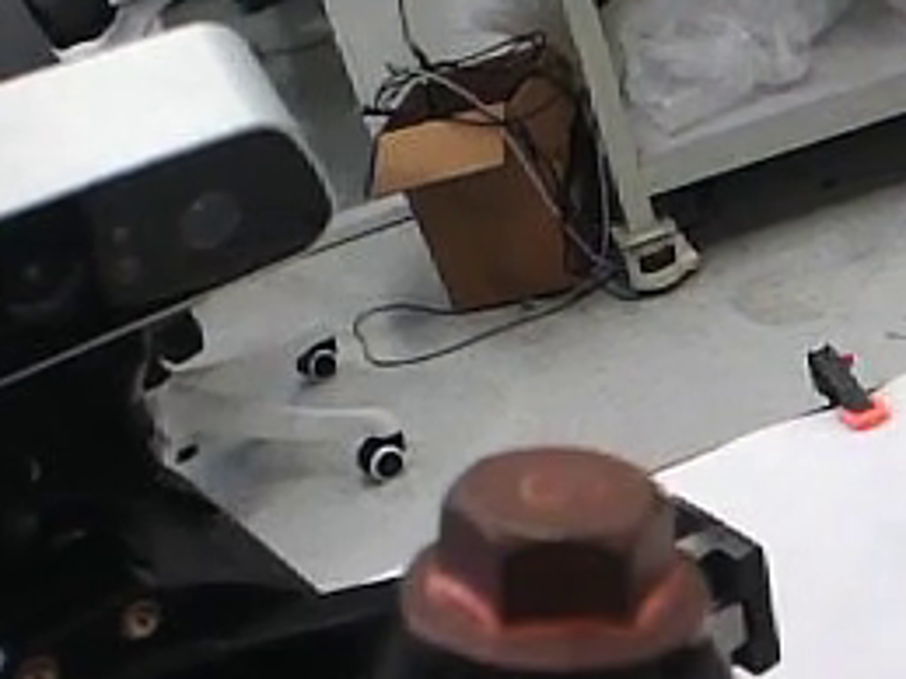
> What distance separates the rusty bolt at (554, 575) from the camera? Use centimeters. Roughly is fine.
11 cm
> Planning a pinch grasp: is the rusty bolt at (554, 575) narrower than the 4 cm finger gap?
Yes
